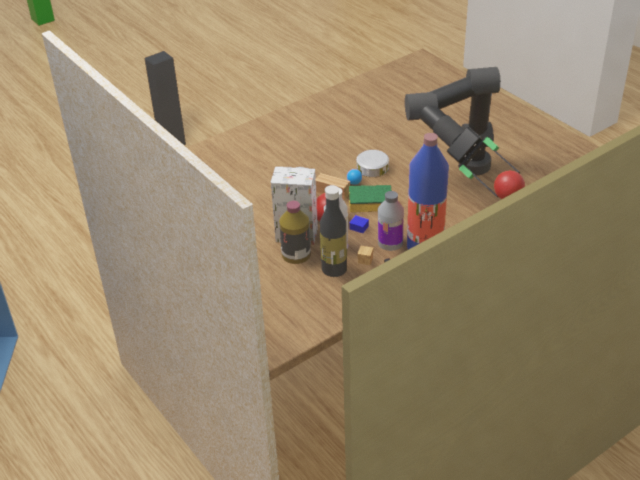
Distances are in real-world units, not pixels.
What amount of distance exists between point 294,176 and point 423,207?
307mm

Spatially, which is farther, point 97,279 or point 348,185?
point 97,279

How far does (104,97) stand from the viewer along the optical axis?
6.683 feet

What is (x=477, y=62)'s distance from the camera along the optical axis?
415.6 centimetres

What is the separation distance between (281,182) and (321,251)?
184mm

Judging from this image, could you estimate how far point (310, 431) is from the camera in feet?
8.887

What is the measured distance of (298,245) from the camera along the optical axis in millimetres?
2210

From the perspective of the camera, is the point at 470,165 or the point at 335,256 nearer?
the point at 335,256

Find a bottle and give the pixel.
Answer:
[333,236]

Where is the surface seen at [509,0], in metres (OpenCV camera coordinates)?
(0.764, -0.966, 3.843)

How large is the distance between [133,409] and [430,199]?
3.882 feet

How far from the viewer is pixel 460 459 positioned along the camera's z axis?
82.08 inches

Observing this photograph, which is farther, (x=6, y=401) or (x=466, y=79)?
(x=6, y=401)

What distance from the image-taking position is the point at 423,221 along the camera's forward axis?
7.162ft

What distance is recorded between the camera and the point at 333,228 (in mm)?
2115

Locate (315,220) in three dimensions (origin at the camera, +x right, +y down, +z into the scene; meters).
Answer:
(-0.011, -0.047, 2.297)

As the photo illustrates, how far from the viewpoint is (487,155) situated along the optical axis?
2500 mm

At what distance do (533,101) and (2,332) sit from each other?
2294 millimetres
